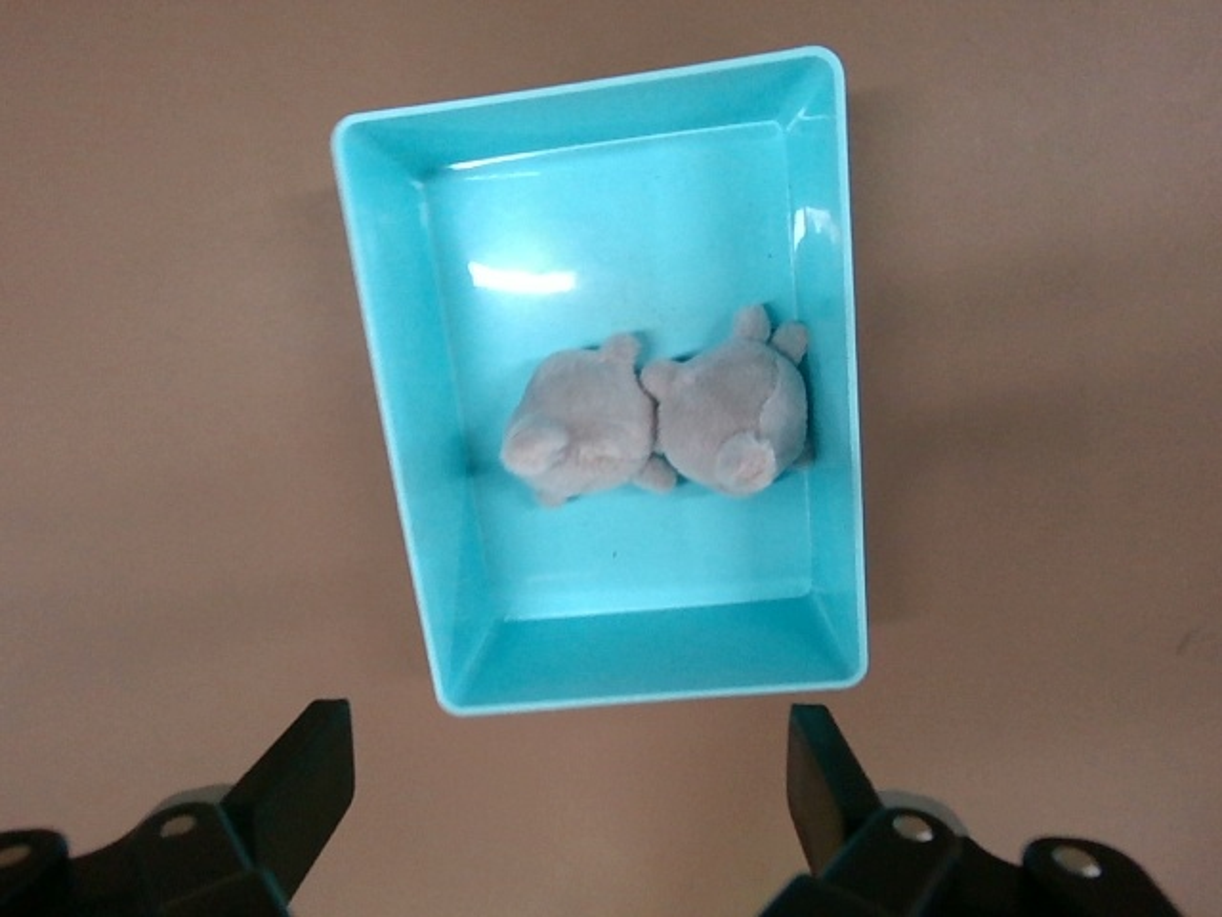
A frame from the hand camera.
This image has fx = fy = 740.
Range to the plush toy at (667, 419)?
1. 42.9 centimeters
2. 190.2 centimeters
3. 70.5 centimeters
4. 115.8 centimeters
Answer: 1
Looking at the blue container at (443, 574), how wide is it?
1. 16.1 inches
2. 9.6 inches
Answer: 2
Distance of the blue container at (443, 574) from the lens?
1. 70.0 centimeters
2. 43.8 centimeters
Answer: 2
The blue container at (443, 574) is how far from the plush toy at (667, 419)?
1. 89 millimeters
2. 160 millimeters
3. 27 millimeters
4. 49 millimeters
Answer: 2
